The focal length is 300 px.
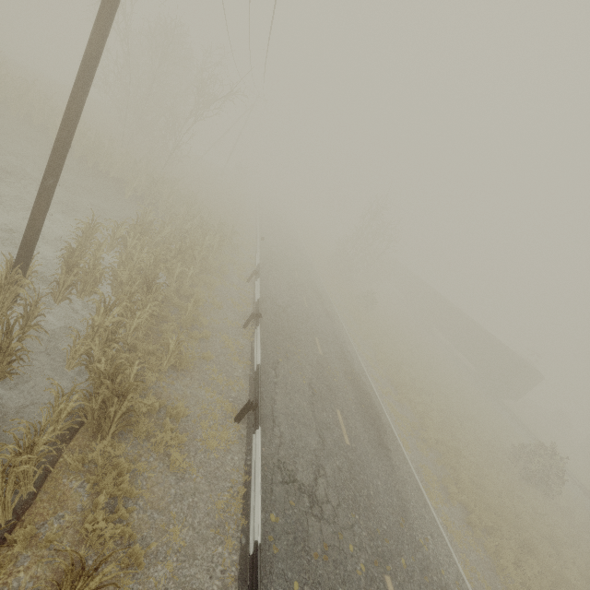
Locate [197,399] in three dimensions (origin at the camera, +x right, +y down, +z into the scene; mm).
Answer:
(-2725, 2932, 8266)

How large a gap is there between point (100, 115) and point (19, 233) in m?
24.3

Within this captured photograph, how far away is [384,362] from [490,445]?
8720 mm

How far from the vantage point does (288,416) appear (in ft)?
31.6

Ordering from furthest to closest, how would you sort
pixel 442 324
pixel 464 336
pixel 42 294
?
pixel 442 324 → pixel 464 336 → pixel 42 294

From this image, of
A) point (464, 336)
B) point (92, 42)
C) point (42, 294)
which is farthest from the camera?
point (464, 336)

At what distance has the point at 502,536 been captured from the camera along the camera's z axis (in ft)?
39.2

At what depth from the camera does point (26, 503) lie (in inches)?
188

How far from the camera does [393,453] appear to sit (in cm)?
1167

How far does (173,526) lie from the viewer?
540cm

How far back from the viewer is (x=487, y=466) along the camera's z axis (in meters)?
16.5

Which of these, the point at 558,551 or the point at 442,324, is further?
the point at 442,324

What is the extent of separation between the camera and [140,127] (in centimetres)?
2331

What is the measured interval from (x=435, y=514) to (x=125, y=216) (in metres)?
18.7

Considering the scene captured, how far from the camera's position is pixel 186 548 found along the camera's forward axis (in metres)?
5.38

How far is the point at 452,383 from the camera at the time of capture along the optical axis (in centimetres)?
2775

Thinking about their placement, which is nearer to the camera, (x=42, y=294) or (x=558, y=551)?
(x=42, y=294)

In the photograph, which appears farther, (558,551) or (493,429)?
(493,429)

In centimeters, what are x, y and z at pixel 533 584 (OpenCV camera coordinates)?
(867, 1052, 1073)
